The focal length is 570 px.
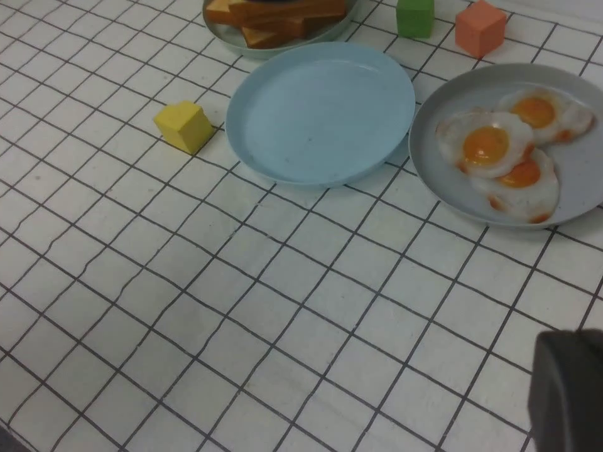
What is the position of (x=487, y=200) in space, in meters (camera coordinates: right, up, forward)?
(0.158, 0.022, 0.476)

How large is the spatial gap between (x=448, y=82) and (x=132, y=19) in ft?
1.36

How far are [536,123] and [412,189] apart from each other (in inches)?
5.01

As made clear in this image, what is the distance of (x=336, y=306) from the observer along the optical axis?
1.493ft

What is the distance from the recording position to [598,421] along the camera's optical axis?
8.1 cm

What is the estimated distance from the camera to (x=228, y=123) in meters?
0.57

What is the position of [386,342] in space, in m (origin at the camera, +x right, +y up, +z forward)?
(0.065, -0.089, 0.429)

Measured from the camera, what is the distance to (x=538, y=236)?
0.45m

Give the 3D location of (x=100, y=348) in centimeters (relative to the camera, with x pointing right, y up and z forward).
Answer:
(-16.3, -10.0, 47.9)

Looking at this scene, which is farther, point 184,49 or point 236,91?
point 184,49

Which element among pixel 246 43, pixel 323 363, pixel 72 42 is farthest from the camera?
pixel 72 42

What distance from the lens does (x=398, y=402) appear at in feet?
1.32

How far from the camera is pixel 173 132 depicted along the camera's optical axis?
0.56m

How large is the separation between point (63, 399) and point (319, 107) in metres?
0.35

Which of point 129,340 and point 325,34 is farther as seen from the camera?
point 325,34

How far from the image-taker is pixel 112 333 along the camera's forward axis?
1.590ft

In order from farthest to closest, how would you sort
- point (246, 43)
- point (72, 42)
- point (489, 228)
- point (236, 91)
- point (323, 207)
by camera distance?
point (72, 42), point (246, 43), point (236, 91), point (323, 207), point (489, 228)

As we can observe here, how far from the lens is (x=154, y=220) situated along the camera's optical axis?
54.4cm

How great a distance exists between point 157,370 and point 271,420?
0.337 ft

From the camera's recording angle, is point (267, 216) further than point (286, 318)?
Yes

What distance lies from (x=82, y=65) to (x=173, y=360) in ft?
1.34

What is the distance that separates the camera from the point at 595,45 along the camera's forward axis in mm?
554

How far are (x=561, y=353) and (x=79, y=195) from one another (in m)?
0.55
